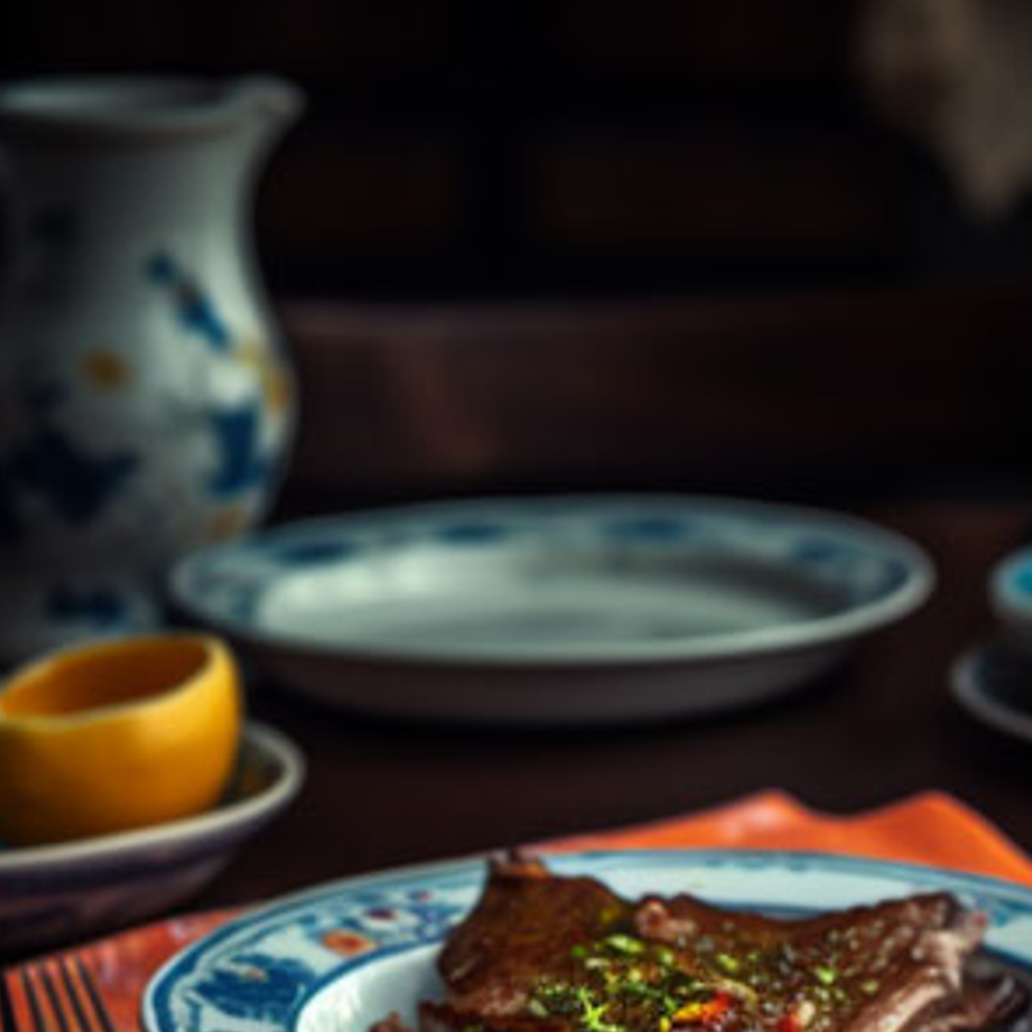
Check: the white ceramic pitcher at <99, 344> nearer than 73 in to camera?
Yes

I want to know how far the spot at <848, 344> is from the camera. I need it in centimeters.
The spot at <848, 344> sits about 202.2 cm away.

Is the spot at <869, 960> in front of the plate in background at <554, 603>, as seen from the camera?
Yes

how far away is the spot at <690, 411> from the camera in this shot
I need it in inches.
That's 79.7 in.

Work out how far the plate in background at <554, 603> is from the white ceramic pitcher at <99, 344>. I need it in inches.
Estimated: 8.3 in.

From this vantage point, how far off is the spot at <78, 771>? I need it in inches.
Depth: 46.3 in.

